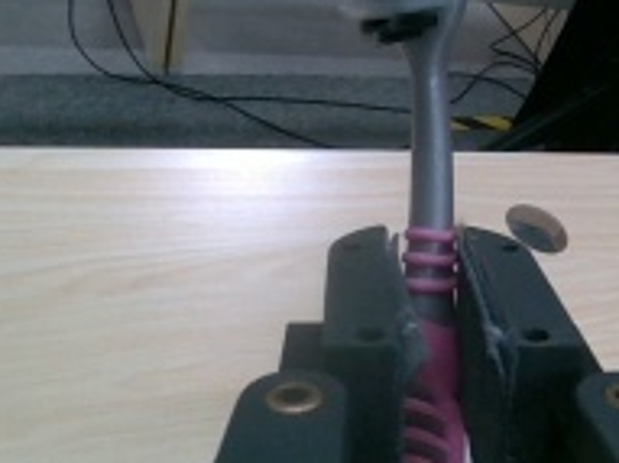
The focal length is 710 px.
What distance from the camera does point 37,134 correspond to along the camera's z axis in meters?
1.374

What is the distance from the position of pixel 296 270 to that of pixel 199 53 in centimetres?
139.0

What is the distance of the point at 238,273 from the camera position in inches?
16.05

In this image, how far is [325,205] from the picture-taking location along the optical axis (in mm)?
466

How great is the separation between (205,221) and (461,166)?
0.211 m

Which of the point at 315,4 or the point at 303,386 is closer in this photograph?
the point at 303,386

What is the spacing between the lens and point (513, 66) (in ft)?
6.666

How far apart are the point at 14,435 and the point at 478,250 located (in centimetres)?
28.1

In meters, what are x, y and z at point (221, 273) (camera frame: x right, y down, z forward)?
(-0.049, 0.024, 0.405)

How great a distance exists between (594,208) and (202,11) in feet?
4.381

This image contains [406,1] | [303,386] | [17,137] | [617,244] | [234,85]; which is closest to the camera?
[303,386]

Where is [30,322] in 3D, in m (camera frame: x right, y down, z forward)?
(-0.137, 0.045, 0.356)

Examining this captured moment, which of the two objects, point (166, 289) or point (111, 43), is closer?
point (166, 289)

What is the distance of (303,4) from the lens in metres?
1.740

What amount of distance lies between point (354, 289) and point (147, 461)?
262 millimetres

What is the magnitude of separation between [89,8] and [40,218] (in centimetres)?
120.1

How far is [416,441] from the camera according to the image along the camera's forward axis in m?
0.095

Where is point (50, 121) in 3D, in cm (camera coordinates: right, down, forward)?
(-50.2, -21.4, 140.6)

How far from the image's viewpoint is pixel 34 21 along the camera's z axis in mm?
1471

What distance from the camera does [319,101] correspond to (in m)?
1.685

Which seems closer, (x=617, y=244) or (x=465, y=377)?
(x=465, y=377)

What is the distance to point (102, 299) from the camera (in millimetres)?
375

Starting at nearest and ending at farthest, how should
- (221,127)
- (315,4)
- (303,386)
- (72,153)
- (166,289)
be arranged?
(303,386)
(166,289)
(72,153)
(221,127)
(315,4)
